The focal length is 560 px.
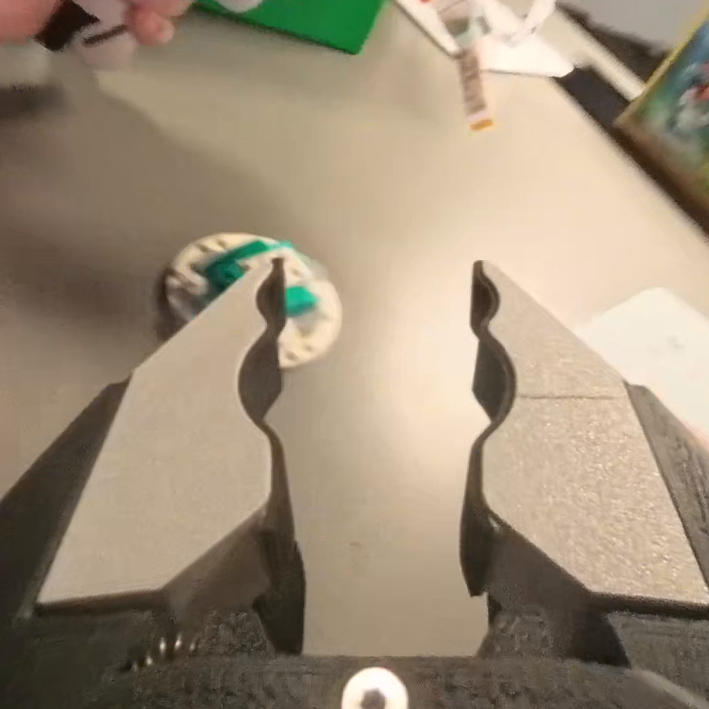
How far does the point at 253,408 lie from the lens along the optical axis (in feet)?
0.34

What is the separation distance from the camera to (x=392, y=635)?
0.532ft

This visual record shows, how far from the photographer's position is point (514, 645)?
0.194ft

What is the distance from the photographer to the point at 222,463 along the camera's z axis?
0.266 feet

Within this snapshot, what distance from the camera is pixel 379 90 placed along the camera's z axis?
36.2 cm

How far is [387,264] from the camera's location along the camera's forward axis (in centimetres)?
25.8

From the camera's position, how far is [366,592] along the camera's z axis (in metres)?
0.17

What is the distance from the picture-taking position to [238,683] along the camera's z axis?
0.179ft

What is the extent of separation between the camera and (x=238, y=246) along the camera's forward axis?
20.8 cm
